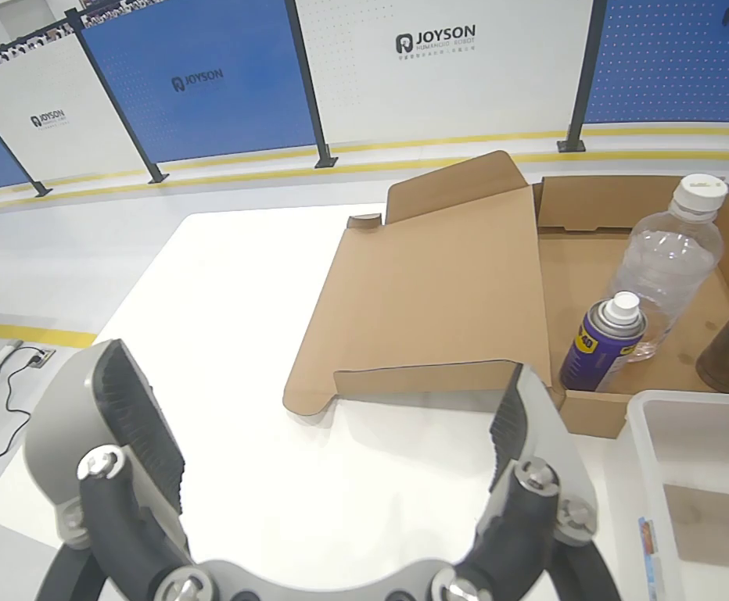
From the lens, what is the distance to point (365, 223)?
0.605 m

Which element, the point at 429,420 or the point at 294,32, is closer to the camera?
the point at 429,420

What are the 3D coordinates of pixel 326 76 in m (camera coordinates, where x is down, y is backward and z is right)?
(-1.318, -2.316, -0.226)

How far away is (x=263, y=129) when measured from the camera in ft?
8.613

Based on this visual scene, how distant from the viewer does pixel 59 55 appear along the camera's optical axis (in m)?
2.438

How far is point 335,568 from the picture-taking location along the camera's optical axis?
0.290 m

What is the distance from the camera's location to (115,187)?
3050mm

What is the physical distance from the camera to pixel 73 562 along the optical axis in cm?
6.4

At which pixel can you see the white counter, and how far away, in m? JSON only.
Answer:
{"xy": [198, 292], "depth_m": 0.572}

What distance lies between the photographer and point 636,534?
28.3cm

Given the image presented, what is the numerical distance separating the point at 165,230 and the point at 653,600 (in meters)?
2.679

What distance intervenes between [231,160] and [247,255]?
264.9cm

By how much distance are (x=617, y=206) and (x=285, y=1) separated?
2.285m

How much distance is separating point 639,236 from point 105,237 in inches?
115.33

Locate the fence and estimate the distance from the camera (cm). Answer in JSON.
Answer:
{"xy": [204, 89], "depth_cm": 248.3}

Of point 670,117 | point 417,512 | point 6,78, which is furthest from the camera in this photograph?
point 6,78

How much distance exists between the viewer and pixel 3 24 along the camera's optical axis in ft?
9.146

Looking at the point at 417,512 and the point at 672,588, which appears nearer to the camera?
the point at 672,588

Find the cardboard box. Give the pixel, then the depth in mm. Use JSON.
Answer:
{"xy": [432, 292], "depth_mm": 448}

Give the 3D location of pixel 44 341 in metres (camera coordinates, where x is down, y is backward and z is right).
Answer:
(0.199, -1.764, -1.698)
